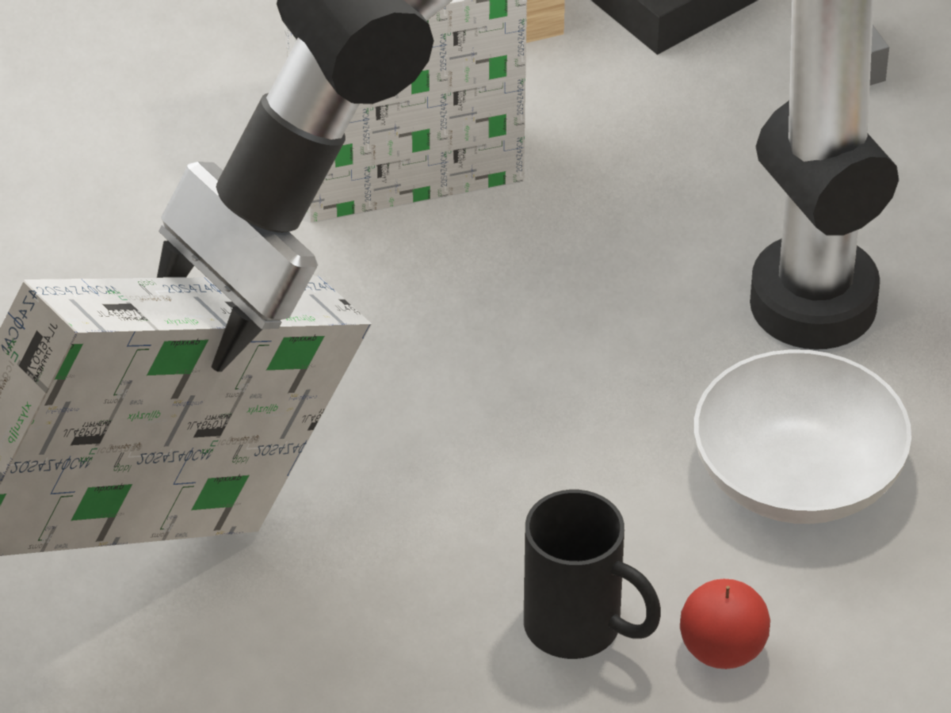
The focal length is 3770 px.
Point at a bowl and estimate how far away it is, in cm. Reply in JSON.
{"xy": [802, 436], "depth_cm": 268.3}
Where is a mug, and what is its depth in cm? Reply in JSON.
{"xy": [579, 576], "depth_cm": 248.5}
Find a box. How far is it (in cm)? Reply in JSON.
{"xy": [154, 409], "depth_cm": 242.9}
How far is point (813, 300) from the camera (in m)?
2.732
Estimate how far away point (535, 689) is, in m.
2.531
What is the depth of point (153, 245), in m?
2.818
